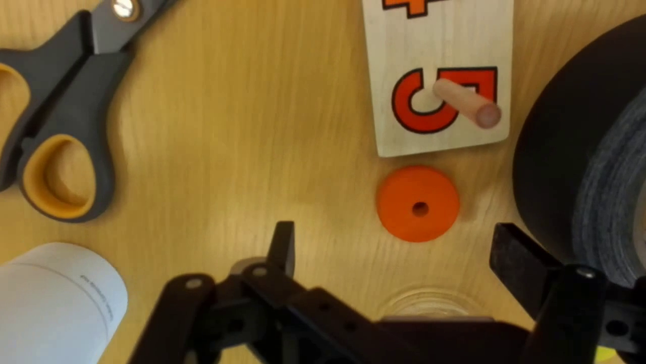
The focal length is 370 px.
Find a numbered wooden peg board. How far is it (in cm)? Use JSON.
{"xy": [434, 38], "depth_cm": 13.7}
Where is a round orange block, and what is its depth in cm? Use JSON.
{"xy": [418, 200], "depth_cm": 16.3}
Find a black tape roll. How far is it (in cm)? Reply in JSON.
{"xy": [579, 158], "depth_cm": 11.8}
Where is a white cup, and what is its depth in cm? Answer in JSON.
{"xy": [63, 294], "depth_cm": 16.2}
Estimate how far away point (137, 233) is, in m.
0.18
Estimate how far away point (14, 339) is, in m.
0.14
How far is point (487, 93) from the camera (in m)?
0.14
